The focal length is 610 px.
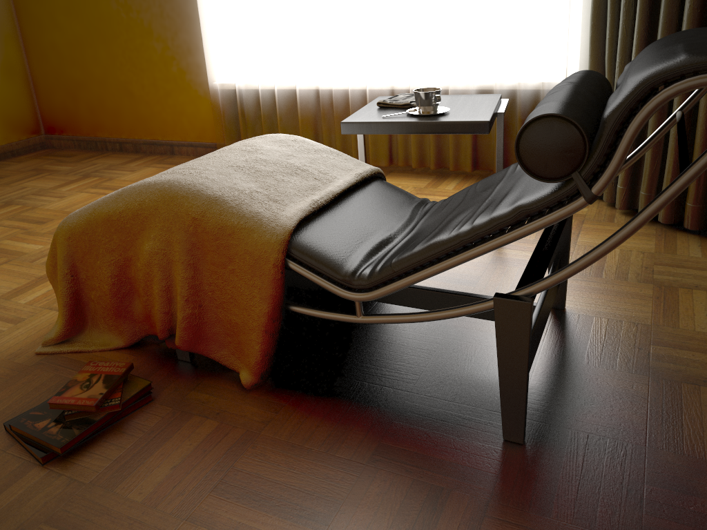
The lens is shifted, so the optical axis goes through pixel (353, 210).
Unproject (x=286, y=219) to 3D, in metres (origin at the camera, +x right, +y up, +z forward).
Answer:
(-0.16, -0.02, 1.47)

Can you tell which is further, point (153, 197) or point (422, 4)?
point (422, 4)

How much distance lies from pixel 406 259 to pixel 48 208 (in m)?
2.46

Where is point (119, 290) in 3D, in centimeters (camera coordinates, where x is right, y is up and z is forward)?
(-66, -23, 171)

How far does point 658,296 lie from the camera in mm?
1844

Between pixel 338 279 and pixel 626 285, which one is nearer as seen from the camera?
pixel 338 279

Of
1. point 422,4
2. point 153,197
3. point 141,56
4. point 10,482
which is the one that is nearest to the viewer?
point 10,482

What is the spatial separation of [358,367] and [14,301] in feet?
4.26

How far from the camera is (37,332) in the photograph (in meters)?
1.89

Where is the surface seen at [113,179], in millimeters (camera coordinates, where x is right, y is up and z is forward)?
(-1404, 178, 3568)

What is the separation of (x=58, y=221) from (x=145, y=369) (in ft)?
5.08

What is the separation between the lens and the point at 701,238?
7.29 ft

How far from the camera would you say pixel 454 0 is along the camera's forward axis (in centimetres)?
284

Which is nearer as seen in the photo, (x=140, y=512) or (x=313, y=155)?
(x=140, y=512)

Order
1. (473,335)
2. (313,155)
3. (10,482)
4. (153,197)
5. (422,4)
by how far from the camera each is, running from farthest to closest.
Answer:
(422,4), (313,155), (473,335), (153,197), (10,482)

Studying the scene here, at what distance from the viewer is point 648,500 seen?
1.13 meters

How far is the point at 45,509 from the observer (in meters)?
1.21

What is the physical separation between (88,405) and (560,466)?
1.04 m

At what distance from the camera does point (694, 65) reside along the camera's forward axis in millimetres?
959

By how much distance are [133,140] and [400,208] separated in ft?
9.75

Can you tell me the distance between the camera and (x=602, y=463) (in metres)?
1.23

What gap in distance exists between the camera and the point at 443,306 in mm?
1628

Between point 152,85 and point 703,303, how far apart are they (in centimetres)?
335
